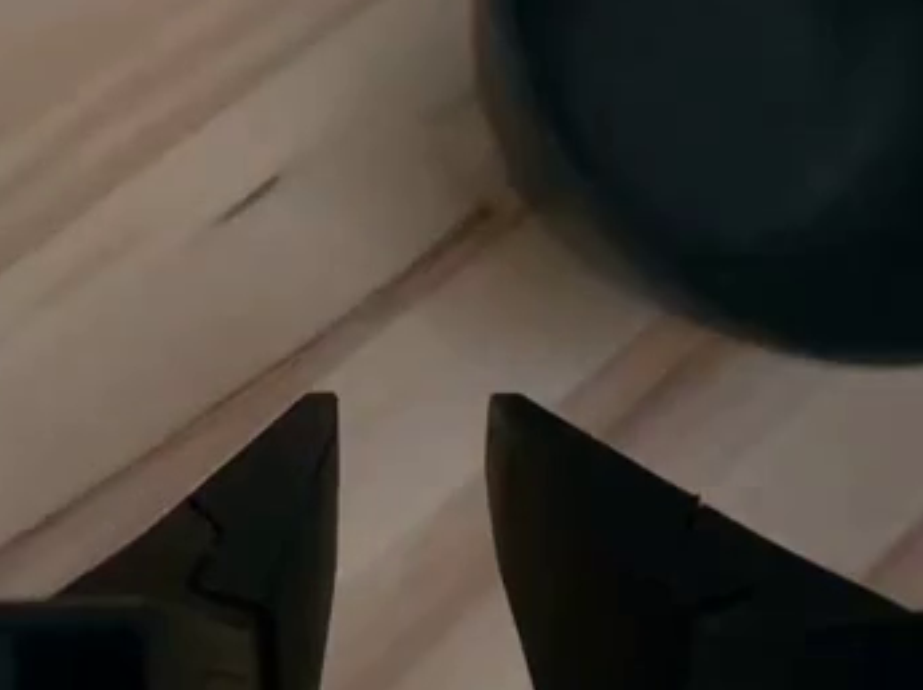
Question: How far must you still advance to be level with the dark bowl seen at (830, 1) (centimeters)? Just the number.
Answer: 13.4

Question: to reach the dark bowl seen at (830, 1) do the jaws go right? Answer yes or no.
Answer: yes

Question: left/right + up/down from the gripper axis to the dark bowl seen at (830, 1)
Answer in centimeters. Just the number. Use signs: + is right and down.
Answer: 11.4, -5.0

